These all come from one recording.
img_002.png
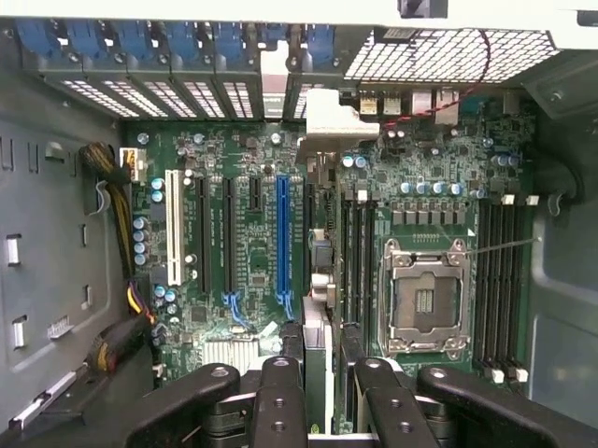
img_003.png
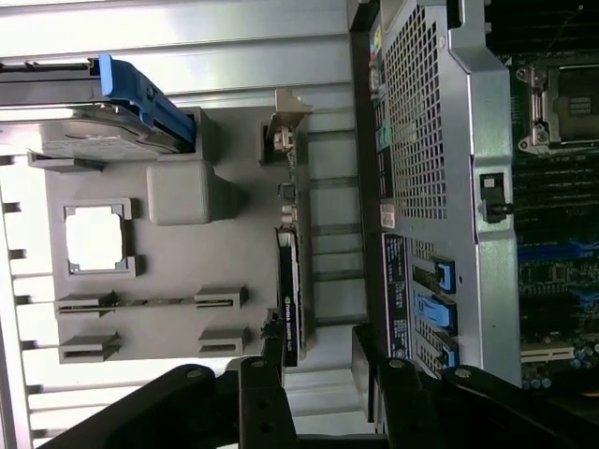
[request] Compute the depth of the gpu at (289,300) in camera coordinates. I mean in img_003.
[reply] approximately 0.24 metres
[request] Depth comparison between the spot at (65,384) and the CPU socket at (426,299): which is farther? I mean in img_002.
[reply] the CPU socket at (426,299)
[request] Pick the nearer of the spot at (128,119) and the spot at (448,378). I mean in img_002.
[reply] the spot at (448,378)
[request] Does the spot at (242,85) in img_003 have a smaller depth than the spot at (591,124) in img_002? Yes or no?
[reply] no
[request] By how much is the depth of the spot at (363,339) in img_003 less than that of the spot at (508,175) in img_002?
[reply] 0.16 metres
